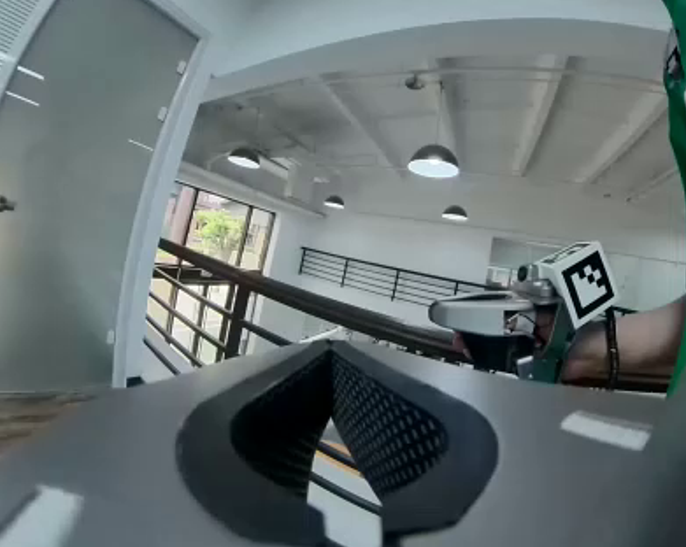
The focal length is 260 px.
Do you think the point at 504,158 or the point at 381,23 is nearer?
the point at 381,23

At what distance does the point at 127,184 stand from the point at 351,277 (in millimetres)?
5816

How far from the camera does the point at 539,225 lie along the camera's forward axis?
4927 mm

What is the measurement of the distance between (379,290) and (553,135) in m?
4.78

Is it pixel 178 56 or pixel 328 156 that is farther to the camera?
pixel 328 156

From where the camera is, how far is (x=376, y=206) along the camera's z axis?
632.9 centimetres

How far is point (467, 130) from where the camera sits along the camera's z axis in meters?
3.74

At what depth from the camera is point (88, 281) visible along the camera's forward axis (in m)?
1.07

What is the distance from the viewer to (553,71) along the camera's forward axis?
73.41 inches

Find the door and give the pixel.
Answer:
(60, 227)

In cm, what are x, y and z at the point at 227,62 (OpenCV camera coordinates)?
(-75.1, -132.4, 125.4)

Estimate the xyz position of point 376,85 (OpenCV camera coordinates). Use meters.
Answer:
(0.476, -2.467, 2.917)

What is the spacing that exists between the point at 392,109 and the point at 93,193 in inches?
150.81

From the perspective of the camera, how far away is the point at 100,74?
0.76m

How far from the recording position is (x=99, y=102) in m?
0.82

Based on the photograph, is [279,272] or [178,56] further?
[279,272]

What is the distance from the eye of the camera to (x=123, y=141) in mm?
1004

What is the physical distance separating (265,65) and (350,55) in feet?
1.66
